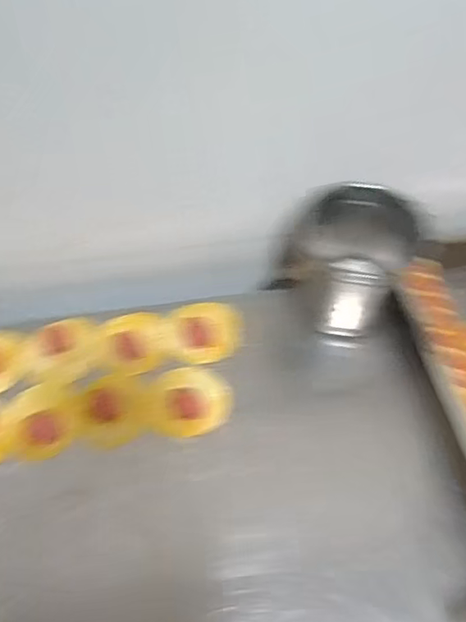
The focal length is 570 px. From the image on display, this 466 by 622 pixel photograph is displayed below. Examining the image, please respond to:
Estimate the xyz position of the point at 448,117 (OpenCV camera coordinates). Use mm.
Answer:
(291, -260, 796)

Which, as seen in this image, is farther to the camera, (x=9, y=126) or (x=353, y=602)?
(x=9, y=126)

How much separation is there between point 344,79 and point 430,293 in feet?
1.178

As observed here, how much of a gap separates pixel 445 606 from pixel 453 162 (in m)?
0.566

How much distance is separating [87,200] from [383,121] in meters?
0.590

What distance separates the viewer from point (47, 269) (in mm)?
1165

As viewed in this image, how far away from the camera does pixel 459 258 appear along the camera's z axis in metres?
0.880

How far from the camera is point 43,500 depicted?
1.820 feet

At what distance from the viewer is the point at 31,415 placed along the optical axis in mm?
603

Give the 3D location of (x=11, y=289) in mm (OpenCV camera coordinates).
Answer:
(-453, -43, 1138)

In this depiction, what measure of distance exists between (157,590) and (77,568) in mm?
79

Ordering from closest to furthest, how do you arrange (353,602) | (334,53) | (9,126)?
(353,602)
(334,53)
(9,126)

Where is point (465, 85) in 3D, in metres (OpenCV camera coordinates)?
(0.303, -0.295, 0.772)

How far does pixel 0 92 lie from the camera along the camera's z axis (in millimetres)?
1009

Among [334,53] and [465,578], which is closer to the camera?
[465,578]

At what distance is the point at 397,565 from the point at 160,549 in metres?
0.226

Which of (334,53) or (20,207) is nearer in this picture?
(334,53)

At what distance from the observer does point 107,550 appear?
1.755ft

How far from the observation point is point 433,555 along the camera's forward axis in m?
0.539

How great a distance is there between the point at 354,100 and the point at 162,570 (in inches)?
26.85

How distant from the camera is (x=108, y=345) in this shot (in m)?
0.650

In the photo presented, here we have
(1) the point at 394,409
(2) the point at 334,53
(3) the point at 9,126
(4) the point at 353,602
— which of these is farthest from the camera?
(3) the point at 9,126

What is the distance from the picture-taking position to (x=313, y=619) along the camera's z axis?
1.687ft
